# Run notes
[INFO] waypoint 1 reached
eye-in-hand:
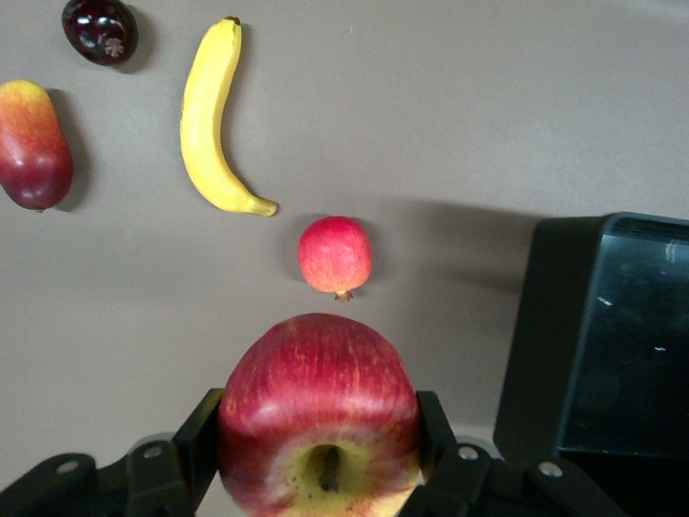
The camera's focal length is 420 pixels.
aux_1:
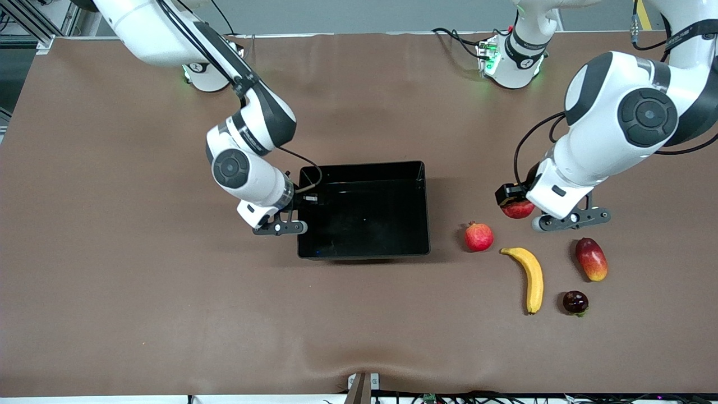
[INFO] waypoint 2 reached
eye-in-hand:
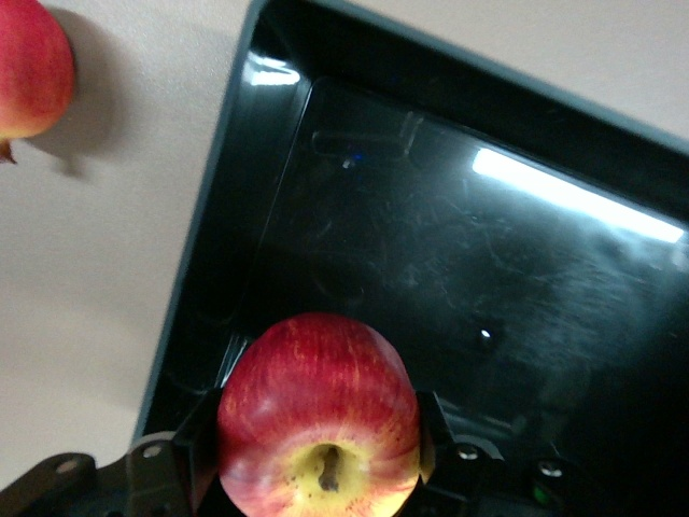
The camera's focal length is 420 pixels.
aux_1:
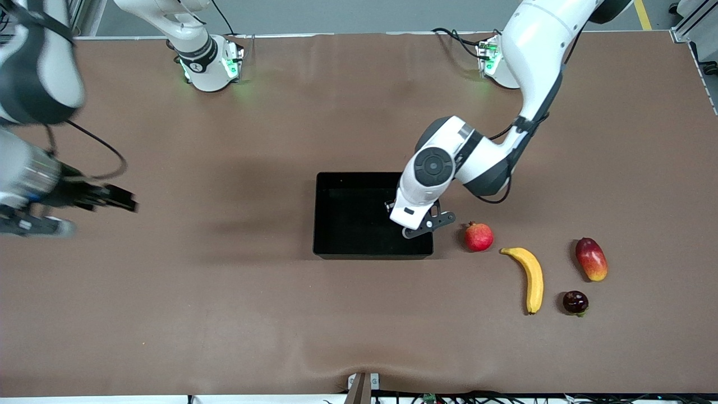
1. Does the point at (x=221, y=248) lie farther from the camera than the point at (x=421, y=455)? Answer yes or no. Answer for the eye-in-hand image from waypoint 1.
yes
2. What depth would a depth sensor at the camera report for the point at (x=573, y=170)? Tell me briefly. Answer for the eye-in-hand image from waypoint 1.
Around 0.448 metres.
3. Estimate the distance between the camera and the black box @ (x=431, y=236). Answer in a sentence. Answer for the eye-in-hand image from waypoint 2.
The camera is 0.245 metres from the black box @ (x=431, y=236).
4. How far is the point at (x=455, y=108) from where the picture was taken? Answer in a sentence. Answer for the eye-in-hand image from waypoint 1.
The point at (x=455, y=108) sits about 0.433 metres away.
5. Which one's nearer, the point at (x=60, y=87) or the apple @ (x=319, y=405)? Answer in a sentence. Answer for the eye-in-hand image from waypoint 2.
The apple @ (x=319, y=405) is closer.
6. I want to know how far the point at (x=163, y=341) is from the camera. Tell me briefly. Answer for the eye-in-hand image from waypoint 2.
Maybe 0.162 metres.
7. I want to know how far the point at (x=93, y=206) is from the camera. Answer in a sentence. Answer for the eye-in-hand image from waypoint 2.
That's 0.252 metres.
